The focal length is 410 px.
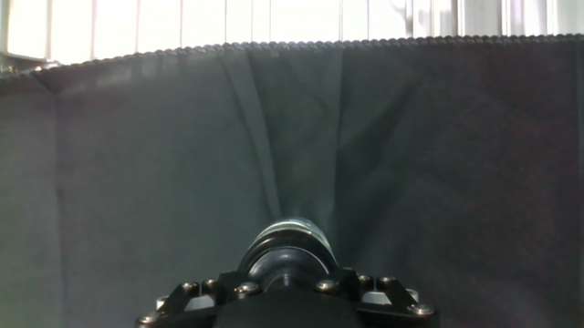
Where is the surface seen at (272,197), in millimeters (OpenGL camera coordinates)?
(-19, -32, -353)

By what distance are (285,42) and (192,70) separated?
0.083 metres

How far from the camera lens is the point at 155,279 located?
13.83 inches

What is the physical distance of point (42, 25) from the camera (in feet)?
1.182

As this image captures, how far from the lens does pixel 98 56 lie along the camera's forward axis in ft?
1.180

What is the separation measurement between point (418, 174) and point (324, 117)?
9.4 cm

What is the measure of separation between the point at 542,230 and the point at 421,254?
0.105 m

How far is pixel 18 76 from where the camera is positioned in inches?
13.35

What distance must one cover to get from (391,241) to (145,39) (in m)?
0.275

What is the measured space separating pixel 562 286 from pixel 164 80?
38.1 cm

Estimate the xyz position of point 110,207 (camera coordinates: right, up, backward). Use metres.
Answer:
(-0.157, -0.040, -0.353)

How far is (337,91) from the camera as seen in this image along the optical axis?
35.7cm

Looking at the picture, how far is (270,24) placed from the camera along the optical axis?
361mm

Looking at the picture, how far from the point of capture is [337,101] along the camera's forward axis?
35.6cm

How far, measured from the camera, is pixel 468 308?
1.145 ft

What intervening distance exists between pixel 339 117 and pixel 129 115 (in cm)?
18.1

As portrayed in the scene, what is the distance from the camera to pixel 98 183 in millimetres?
353

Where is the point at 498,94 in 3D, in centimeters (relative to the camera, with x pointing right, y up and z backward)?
(17.5, 5.7, -35.6)
